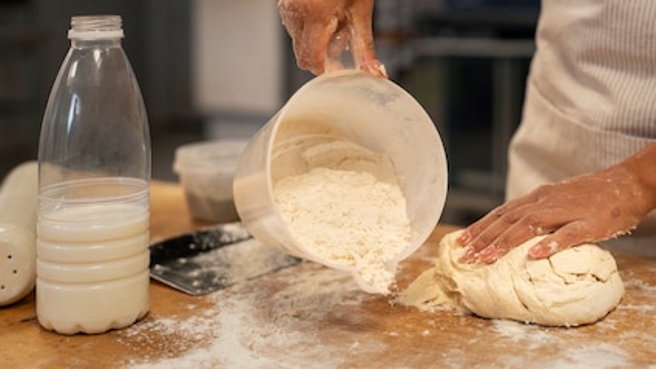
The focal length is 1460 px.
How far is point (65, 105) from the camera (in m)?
1.35
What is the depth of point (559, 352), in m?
1.30
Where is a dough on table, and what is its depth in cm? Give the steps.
Location: (522, 284)
Edge pixels: (411, 284), (622, 286)
Span in the image = √((622 - 411)² + (286 - 284)²) = 211 px
Actual span ≈ 20.0 cm
Distance from the camera = focal length · actual span / span in the image = 1460 · 20.0 / 211 = 138.4 cm
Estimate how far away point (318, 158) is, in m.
1.46
